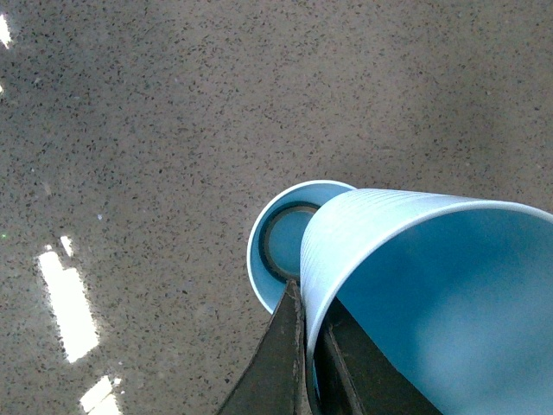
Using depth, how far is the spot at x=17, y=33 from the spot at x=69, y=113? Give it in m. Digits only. 0.063
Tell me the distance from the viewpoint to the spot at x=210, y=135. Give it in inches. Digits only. 9.7
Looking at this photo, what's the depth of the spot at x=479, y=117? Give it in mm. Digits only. 276
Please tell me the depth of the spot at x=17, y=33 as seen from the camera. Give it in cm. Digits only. 23.2
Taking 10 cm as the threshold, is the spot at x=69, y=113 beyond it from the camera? Yes
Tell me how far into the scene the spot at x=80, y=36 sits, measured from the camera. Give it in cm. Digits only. 23.7
